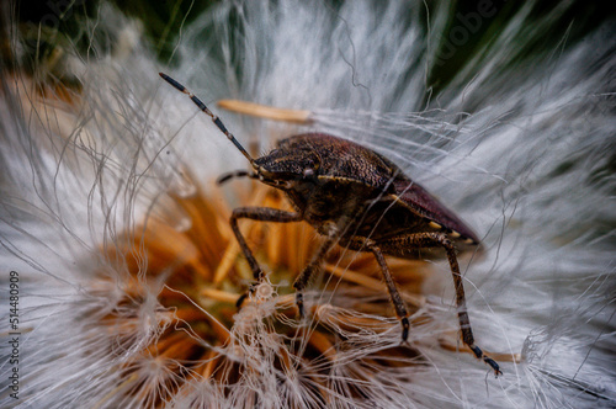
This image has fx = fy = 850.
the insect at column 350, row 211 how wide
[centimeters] 0.7 cm
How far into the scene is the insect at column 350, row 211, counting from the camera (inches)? 1.4 in
